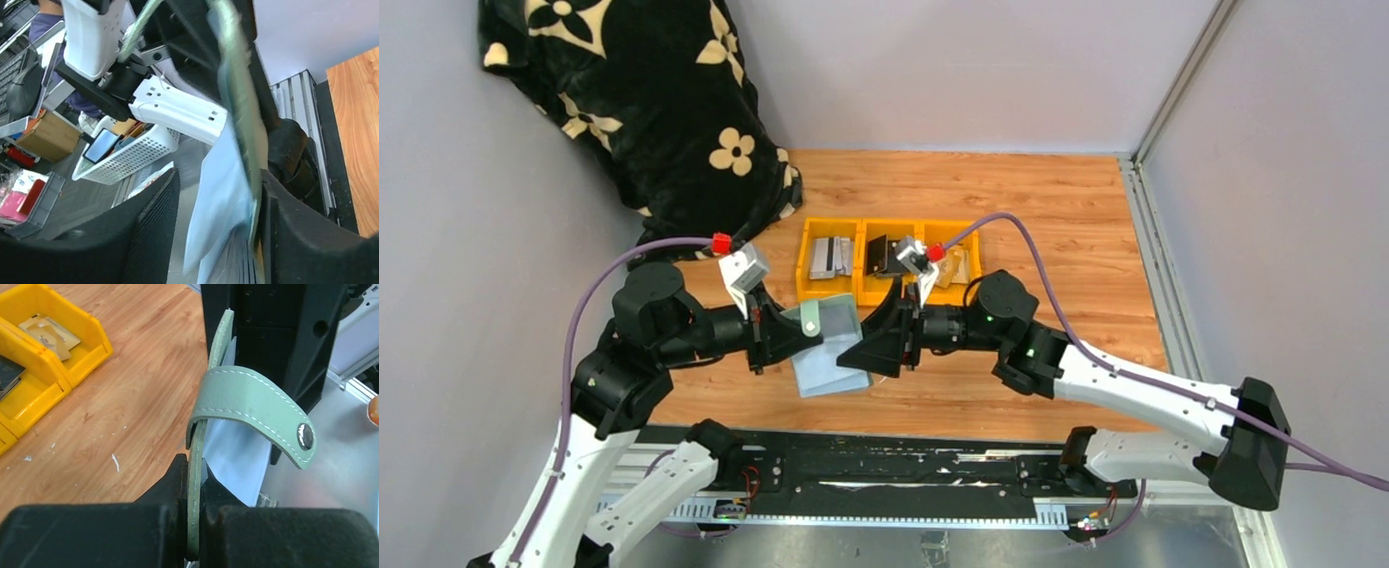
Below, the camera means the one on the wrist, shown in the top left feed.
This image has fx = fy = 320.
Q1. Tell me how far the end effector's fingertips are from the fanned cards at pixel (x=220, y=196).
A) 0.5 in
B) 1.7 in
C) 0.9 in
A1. A)

